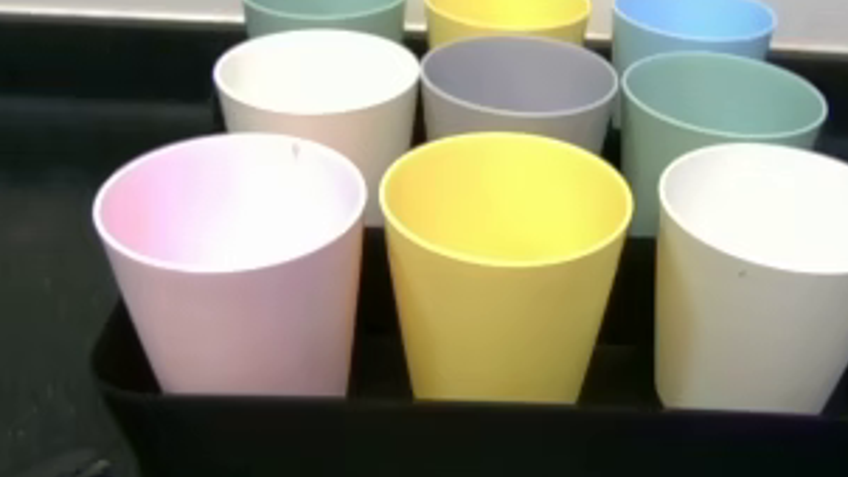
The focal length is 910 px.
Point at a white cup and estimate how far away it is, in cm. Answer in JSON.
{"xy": [779, 273], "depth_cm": 25.9}
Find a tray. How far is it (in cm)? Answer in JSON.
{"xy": [526, 430], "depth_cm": 27.6}
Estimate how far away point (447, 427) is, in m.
0.275
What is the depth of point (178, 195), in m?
0.285
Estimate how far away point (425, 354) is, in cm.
27.8
